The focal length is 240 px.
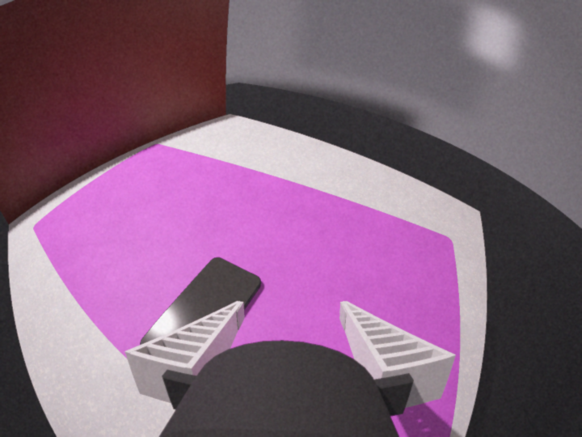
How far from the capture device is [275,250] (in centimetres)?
29.9

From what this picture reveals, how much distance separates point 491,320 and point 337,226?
1.380 meters

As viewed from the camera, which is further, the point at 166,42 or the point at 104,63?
the point at 166,42

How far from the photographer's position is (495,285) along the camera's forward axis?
113.5cm

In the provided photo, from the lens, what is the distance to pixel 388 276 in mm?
281

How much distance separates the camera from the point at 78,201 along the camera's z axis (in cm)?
32.6

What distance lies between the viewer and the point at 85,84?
32.2 centimetres

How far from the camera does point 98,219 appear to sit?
0.984ft

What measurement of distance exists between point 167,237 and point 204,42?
0.595 metres

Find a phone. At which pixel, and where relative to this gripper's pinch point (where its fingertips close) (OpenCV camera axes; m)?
(206, 296), offset (-0.089, 0.014, 0.064)

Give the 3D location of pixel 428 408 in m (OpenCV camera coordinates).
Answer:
(0.135, 0.187, 0.152)

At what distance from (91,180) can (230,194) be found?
33.9cm

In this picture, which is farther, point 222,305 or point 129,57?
point 129,57

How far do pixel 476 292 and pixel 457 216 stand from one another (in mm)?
194

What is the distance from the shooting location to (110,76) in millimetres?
366

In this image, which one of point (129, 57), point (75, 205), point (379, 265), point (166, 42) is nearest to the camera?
point (379, 265)

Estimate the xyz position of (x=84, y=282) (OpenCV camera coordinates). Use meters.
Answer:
(-0.266, 0.082, 0.215)

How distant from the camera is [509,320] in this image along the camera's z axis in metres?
0.924
